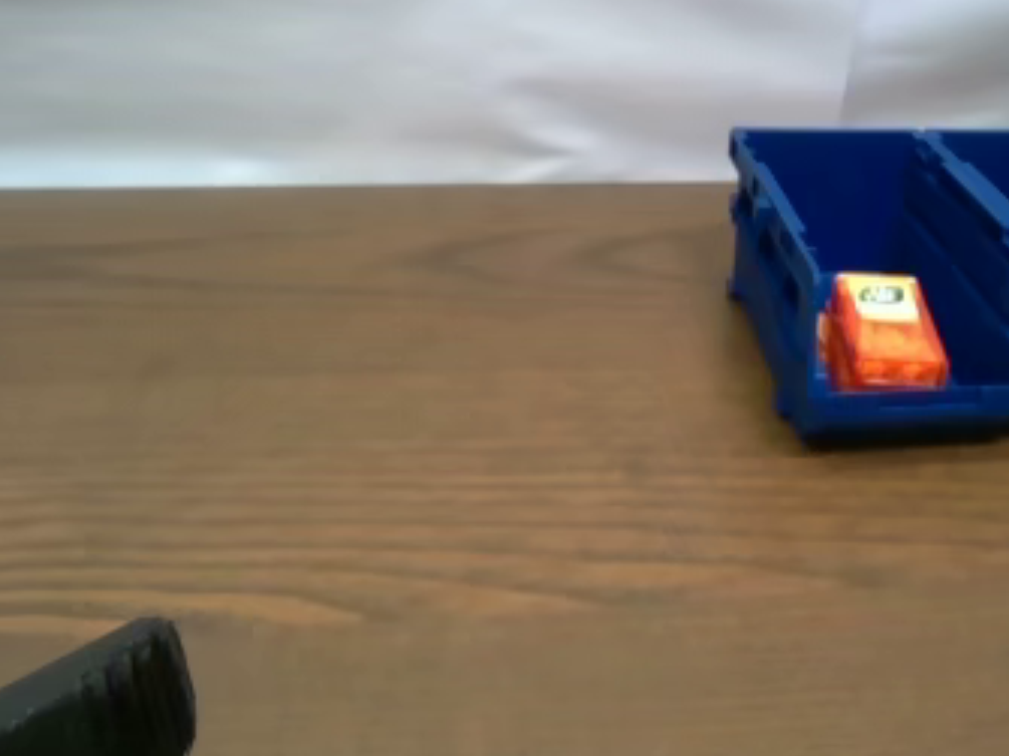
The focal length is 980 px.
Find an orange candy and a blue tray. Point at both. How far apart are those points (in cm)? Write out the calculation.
Orange candy: pixel (880, 341), depth ≈ 39.0 cm
Blue tray: pixel (953, 206), depth ≈ 43.9 cm
Offset across the image ≈ 7.5 cm
Depth offset = 43.9 - 39.0 = 4.9 cm
Total distance = √(offset across the image² + depth offset²) = √(7.5² + 4.9²) = 9.0 cm
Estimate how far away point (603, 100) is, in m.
0.58
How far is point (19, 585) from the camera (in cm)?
32.6
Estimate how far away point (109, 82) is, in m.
0.55
